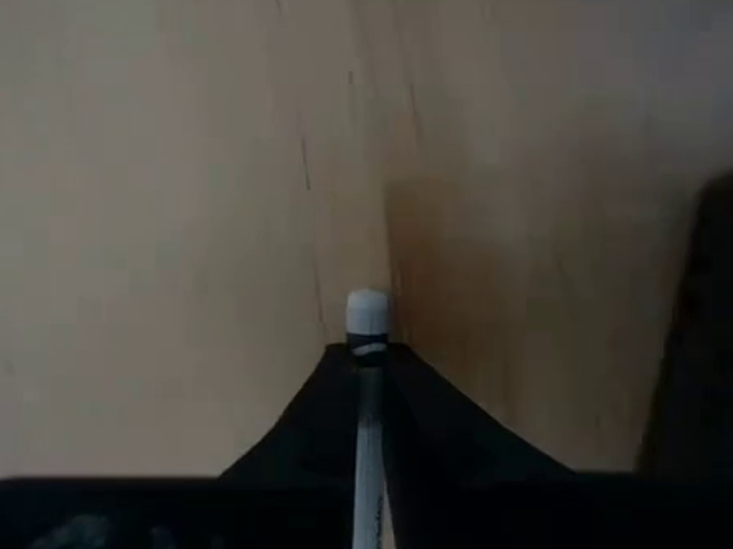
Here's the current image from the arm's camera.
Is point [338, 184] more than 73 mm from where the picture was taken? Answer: yes
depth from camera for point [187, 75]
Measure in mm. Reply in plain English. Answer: Somewhere near 108 mm.
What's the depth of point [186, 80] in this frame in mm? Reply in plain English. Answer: 108 mm.
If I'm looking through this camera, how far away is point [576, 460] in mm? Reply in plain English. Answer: Around 119 mm.
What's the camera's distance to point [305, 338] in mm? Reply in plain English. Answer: That's 117 mm.
